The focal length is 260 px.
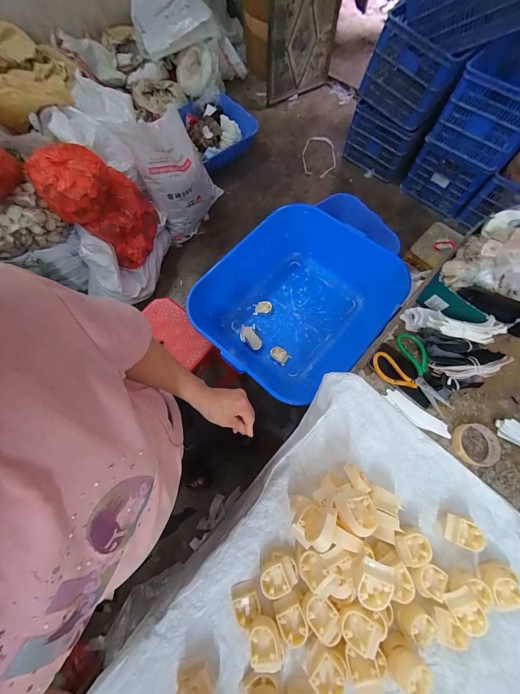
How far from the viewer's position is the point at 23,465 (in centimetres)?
16.6

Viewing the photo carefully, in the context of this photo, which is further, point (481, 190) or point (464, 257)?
point (481, 190)

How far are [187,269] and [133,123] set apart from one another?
0.718 meters

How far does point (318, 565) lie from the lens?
1.433 ft

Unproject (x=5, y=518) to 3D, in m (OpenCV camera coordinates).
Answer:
(-0.156, 0.105, 0.159)

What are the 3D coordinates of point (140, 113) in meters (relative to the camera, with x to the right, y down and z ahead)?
(-0.748, -1.461, 1.627)

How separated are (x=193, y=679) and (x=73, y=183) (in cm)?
146.9

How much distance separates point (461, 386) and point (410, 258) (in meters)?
0.811

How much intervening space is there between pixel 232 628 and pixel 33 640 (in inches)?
16.75

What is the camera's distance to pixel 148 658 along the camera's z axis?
1.471 ft

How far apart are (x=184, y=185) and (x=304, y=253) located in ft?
2.590

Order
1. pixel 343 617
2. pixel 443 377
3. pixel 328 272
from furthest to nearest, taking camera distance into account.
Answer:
pixel 328 272
pixel 443 377
pixel 343 617

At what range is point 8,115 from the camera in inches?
47.70

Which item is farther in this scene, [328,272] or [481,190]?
[481,190]

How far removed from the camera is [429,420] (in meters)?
0.586

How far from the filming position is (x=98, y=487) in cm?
20.7

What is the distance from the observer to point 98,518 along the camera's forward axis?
210mm

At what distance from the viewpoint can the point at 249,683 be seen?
0.429 metres

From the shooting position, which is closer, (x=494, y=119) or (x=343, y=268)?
(x=343, y=268)

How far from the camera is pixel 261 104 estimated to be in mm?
2011

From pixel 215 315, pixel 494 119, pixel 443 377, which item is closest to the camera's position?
pixel 443 377

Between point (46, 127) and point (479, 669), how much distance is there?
2.294 metres

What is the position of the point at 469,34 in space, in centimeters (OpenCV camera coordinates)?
(104.6, -156.0, 129.8)
